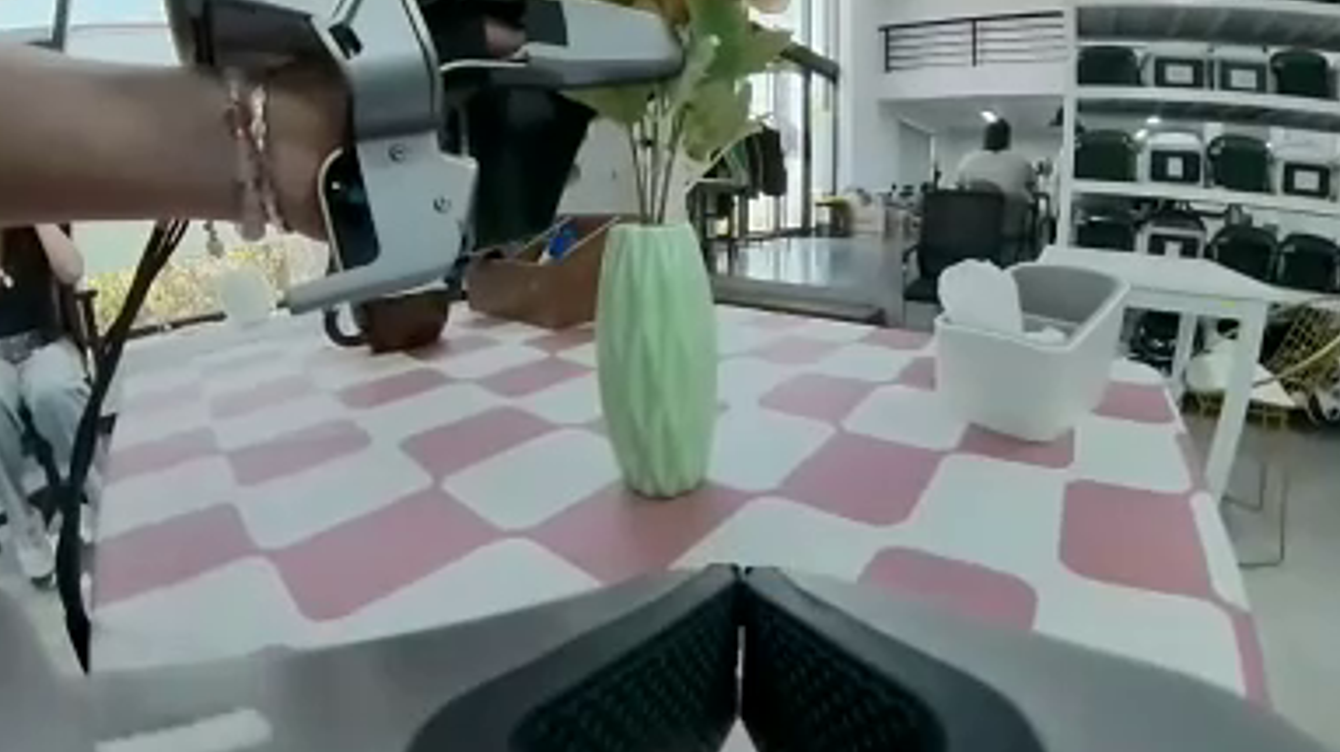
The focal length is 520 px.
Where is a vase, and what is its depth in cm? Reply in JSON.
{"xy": [656, 355], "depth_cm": 21.5}
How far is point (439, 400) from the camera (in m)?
0.342
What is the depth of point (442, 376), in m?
0.390
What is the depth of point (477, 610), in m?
0.159
